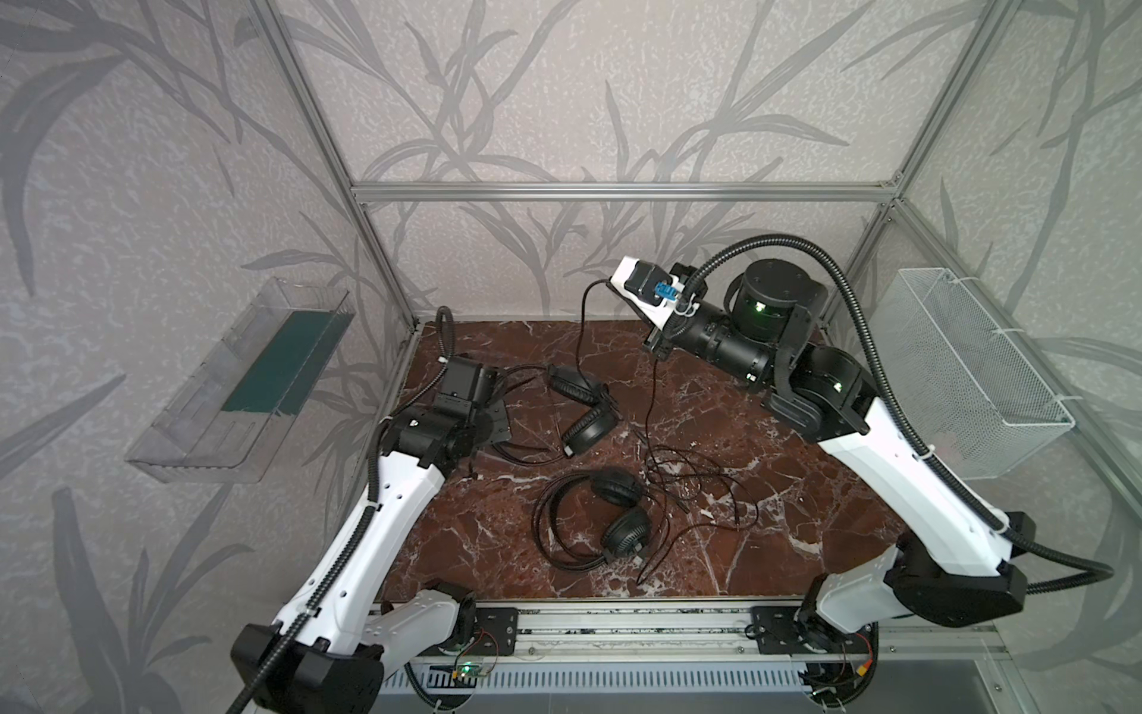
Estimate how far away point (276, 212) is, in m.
0.77
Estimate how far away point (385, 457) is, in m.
0.47
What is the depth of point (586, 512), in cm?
89.3
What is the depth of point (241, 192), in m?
0.70
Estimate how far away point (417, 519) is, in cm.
48.1
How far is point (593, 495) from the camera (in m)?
0.91
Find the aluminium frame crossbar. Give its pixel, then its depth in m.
(364, 194), 0.956 m
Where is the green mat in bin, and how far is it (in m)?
(295, 366), 0.655 m
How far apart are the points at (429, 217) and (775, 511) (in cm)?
100.6
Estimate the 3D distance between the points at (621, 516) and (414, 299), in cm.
83.1
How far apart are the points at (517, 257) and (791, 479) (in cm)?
82.7
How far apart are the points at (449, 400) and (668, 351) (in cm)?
27.9
